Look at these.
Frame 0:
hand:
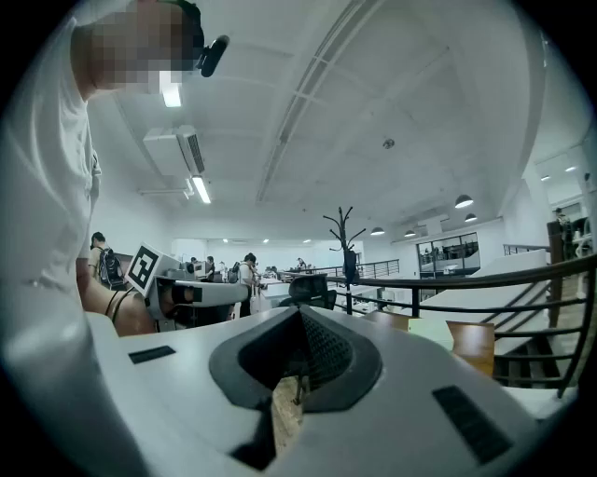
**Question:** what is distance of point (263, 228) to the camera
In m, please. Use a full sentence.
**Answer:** Relative to the camera, point (263, 228) sits at a depth of 4.82 m.

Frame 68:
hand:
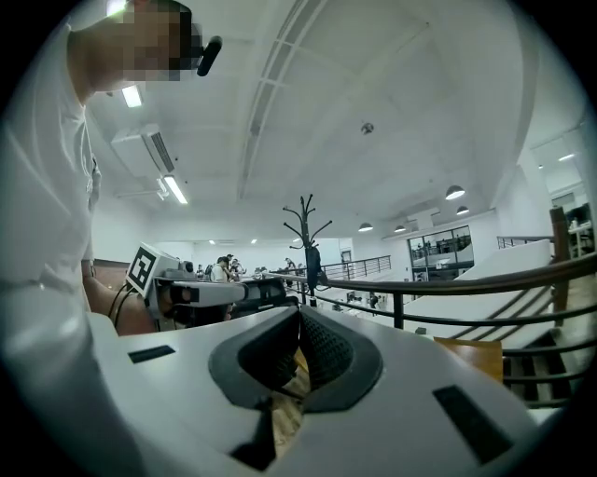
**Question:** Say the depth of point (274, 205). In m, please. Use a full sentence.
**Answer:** Point (274, 205) appears at a camera distance of 4.83 m.

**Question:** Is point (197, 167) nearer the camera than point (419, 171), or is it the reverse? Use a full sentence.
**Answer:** Comparing point (197, 167) with point (419, 171), the nearer to the camera is point (197, 167).

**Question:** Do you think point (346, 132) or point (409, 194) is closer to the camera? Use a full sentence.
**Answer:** Of point (346, 132) and point (409, 194), the camera is closer to point (346, 132).

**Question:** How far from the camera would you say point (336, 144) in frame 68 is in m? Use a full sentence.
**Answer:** The distance between the camera and point (336, 144) in frame 68 comes out to 2.70 m.

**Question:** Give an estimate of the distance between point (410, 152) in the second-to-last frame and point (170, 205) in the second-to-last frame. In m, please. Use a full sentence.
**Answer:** The distance from point (410, 152) in the second-to-last frame to point (170, 205) in the second-to-last frame is 7.11 m.

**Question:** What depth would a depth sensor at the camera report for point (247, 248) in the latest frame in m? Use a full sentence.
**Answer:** Seen from the camera, point (247, 248) in the latest frame lies at a depth of 5.62 m.

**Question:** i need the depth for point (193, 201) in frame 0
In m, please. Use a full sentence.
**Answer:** The range from the camera to point (193, 201) in frame 0 is 3.97 m.

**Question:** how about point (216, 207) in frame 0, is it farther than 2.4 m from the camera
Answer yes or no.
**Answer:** yes

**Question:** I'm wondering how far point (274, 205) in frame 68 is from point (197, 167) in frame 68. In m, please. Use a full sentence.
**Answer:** In the real scene, point (197, 167) in frame 68 and point (274, 205) in frame 68 are separated by 2.68 m, point to point.

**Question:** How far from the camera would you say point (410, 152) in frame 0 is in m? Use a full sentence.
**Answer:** From the look of it, point (410, 152) in frame 0 is 2.57 m from the camera.

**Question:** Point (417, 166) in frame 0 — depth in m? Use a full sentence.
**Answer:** The distance between the camera and point (417, 166) in frame 0 comes out to 2.99 m.

